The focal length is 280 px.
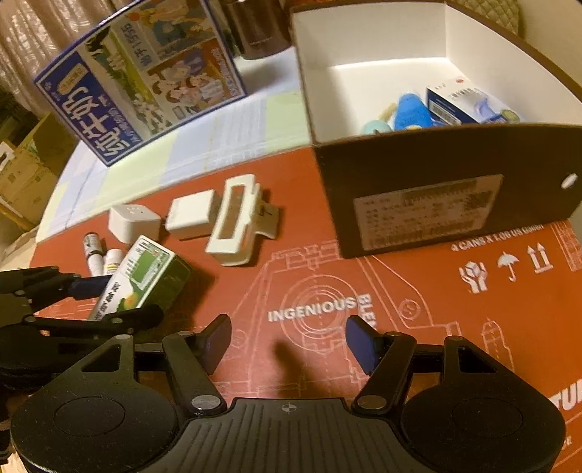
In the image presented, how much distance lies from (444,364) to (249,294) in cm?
18.1

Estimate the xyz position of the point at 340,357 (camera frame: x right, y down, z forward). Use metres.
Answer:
(0.035, 0.084, 0.184)

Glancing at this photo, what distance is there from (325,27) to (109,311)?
17.46 inches

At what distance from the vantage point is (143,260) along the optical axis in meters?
0.21

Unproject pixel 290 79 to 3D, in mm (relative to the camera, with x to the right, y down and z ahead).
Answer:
(0, -250, 404)

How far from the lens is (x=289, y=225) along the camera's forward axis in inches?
10.08

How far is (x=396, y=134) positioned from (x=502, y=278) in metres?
0.15

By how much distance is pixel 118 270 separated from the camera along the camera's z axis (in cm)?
21.3

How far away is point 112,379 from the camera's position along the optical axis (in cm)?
5.6

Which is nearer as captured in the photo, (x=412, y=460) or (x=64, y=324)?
(x=412, y=460)

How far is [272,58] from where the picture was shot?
18.59 inches

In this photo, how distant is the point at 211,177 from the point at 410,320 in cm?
26.1

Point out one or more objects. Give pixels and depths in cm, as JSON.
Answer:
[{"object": "blue-and-white carton", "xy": [467, 104], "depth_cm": 22.9}, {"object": "large blue milk carton", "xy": [145, 81], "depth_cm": 32.6}, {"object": "brown box", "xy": [432, 203], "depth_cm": 16.3}, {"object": "red bench", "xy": [422, 323], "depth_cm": 18.0}]

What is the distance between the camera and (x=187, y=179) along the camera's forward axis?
0.33m

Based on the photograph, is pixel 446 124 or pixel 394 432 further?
pixel 446 124

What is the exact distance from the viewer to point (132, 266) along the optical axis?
0.690 ft

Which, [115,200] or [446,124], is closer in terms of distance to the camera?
[446,124]

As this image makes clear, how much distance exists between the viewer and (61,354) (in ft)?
0.34
